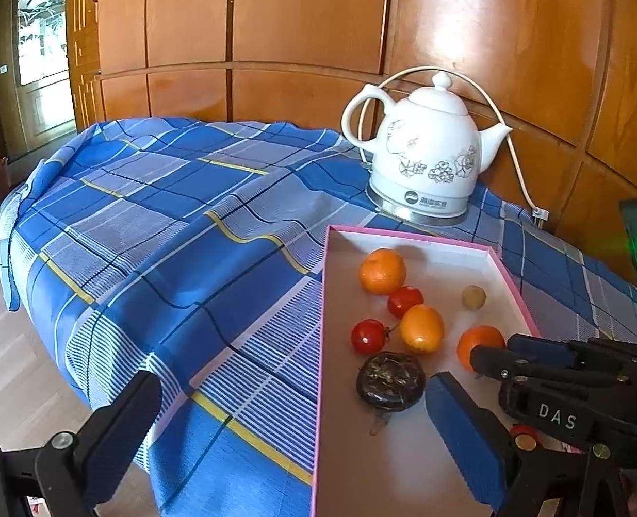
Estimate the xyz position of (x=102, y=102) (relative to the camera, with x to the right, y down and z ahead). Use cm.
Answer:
(-87.7, -68.0, 98.2)

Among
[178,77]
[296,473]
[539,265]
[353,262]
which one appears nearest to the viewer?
[296,473]

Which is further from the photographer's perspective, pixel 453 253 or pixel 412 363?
pixel 453 253

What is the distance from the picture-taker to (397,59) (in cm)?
48.9

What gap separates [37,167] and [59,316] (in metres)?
0.449

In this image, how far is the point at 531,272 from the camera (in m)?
0.346

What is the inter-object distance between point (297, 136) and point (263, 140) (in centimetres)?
7.8

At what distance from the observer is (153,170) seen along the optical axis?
1.590 feet

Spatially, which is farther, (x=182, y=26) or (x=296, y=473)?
(x=182, y=26)

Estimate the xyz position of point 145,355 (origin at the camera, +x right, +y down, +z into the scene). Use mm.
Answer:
(-131, 73, 208)

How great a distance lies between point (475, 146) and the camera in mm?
357

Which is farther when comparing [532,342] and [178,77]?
[178,77]

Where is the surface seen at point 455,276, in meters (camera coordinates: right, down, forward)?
(0.146, 0.017, 0.317)

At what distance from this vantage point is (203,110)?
0.770 m

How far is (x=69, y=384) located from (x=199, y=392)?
19.8cm

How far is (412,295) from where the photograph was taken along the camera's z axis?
0.255 metres

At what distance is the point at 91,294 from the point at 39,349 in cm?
82.7

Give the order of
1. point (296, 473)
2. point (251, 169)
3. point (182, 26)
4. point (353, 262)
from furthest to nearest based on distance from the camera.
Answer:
point (182, 26) → point (251, 169) → point (353, 262) → point (296, 473)

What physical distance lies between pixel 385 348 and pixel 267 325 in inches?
3.74

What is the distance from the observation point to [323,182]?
0.463 m

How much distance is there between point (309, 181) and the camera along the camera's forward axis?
451 mm

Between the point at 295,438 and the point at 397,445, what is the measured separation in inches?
2.61

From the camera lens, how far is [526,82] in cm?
38.8
